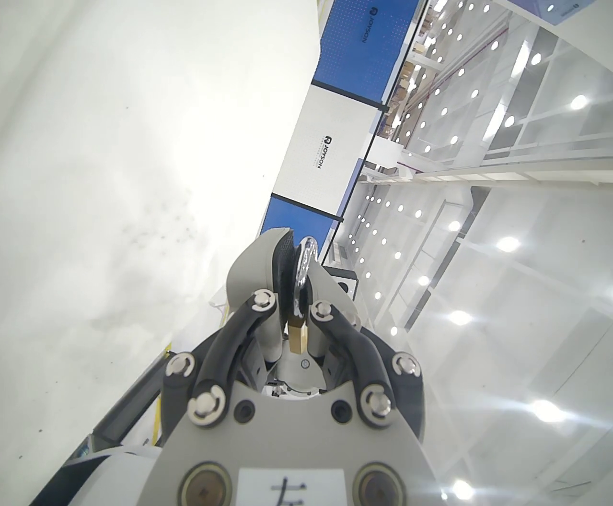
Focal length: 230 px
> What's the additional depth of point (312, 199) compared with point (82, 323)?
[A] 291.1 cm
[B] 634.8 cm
A
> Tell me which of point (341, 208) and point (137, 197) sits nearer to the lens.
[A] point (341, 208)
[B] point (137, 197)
B
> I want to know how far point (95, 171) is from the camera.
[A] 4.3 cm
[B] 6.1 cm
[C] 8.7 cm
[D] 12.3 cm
D
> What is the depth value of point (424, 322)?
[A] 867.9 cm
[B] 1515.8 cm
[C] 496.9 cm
A
